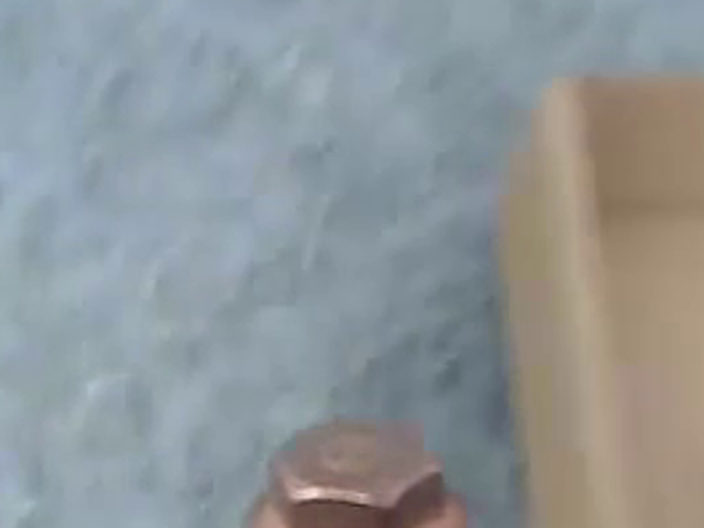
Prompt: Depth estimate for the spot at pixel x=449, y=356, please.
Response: Around 0.242 m.

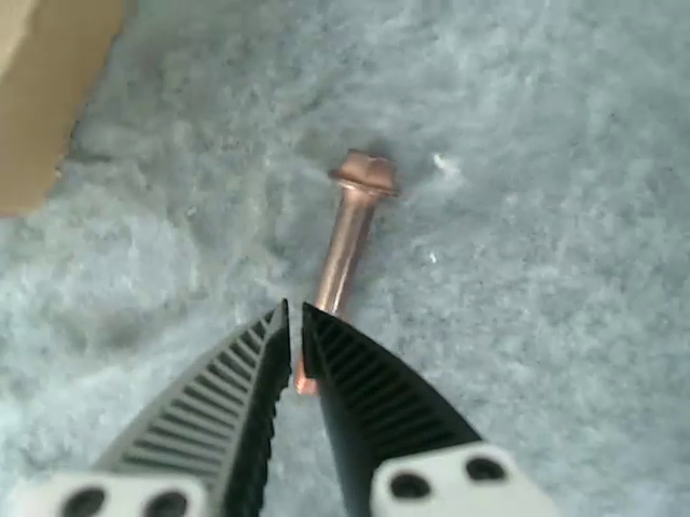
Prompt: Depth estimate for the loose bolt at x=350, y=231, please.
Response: Around 0.142 m.

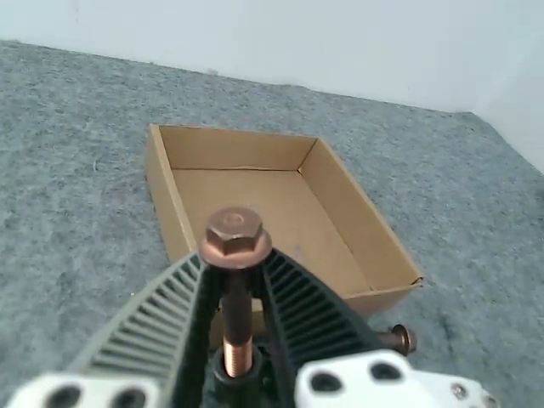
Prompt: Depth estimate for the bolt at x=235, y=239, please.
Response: Around 0.105 m.

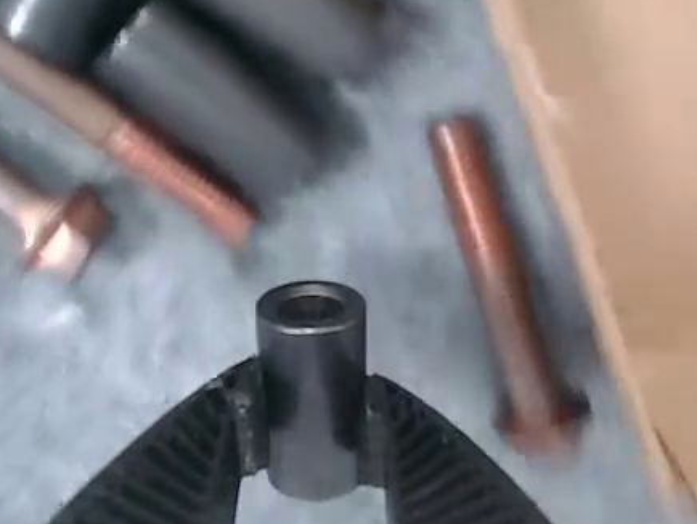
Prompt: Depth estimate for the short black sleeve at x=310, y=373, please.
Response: Around 0.116 m.

